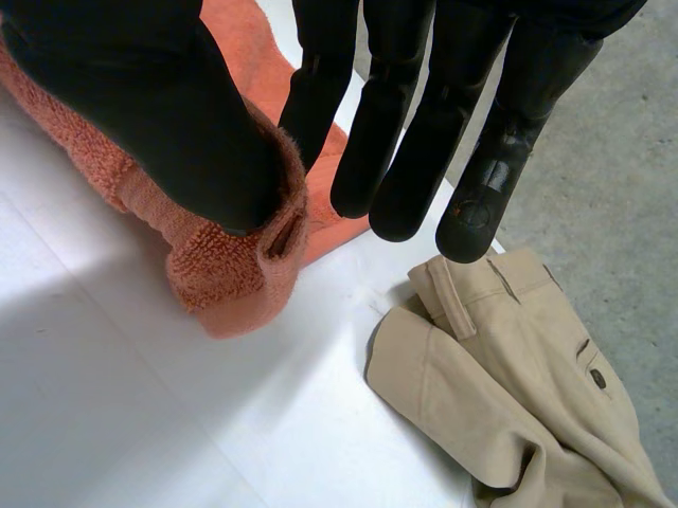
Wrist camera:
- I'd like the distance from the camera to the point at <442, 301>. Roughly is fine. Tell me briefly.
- Looks like 27 cm.
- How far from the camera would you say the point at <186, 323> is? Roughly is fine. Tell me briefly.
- Close to 19 cm.
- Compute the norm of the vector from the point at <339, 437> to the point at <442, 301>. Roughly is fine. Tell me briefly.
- Just about 11 cm.
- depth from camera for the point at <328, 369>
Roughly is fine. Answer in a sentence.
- It's about 23 cm away.
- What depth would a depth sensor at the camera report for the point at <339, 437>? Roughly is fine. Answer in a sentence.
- I'd say 21 cm.
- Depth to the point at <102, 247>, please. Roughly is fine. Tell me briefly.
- Roughly 18 cm.
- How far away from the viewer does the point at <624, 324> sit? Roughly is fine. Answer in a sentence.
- It's roughly 60 cm from the lens.
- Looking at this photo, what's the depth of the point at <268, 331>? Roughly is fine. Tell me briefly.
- Roughly 22 cm.
